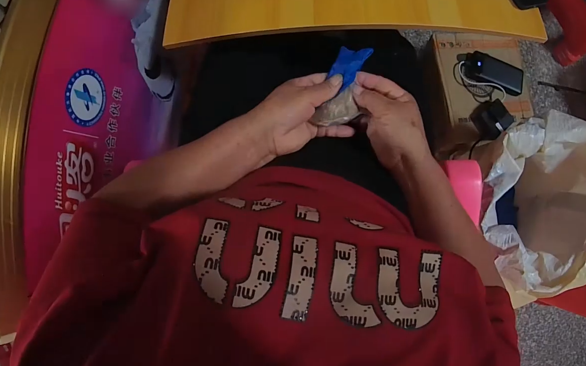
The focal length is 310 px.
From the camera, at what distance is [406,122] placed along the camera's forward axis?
0.946ft

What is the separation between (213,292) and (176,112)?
0.585 m

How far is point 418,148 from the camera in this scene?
0.289m

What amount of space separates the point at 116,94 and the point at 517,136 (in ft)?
2.287

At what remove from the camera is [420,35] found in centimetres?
81.9

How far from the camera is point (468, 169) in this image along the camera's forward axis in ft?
1.096

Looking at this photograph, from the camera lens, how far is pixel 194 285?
0.526ft

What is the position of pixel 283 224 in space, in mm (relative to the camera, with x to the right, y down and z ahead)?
(-6, 27, 201)

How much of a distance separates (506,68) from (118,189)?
85.6cm

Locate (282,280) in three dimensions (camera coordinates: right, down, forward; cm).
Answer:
(-0.6, 5.7, 17.7)

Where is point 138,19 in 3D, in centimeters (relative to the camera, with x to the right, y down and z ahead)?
(-29.6, -31.0, 48.0)

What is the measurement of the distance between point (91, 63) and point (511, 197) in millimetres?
1091

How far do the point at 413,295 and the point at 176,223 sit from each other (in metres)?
0.163

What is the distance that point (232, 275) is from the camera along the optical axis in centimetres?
16.8

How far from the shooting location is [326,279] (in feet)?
0.603

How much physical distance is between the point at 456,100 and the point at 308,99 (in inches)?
20.99

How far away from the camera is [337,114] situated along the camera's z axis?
320 millimetres

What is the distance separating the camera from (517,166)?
1.365ft
